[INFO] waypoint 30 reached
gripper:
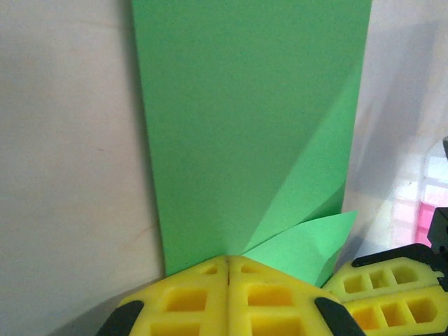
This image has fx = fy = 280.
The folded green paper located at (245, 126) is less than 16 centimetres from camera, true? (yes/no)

yes

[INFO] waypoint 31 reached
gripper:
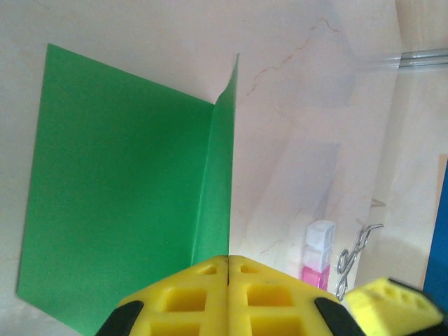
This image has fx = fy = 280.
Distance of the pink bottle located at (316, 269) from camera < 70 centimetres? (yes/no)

yes

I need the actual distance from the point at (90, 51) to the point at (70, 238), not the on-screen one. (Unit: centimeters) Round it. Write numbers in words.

eight centimetres

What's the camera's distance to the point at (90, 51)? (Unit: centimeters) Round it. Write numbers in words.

twelve centimetres

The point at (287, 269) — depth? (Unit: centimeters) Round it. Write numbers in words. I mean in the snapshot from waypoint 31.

thirty-two centimetres

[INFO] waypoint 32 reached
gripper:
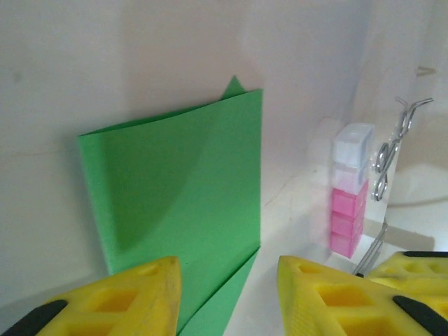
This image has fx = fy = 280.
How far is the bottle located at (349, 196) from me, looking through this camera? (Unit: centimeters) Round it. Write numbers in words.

twenty-six centimetres

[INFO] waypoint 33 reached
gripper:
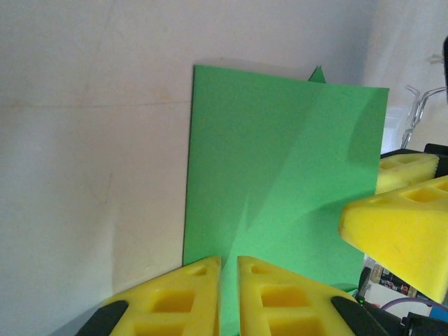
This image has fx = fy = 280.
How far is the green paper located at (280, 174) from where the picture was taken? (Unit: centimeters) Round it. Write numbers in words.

ten centimetres

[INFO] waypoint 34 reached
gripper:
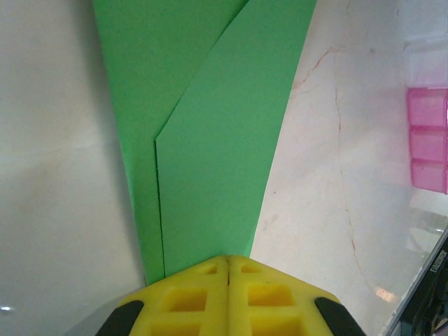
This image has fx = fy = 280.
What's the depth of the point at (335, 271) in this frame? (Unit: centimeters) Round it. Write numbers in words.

fifteen centimetres

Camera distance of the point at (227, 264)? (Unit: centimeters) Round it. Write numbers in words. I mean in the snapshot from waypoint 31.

eight centimetres

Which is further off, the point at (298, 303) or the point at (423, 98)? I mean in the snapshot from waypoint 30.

the point at (423, 98)

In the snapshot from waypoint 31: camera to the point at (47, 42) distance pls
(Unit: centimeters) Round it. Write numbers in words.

ten centimetres

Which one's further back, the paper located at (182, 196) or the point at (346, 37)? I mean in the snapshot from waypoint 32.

the point at (346, 37)

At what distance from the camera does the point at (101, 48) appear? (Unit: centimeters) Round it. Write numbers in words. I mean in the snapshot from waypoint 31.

twelve centimetres

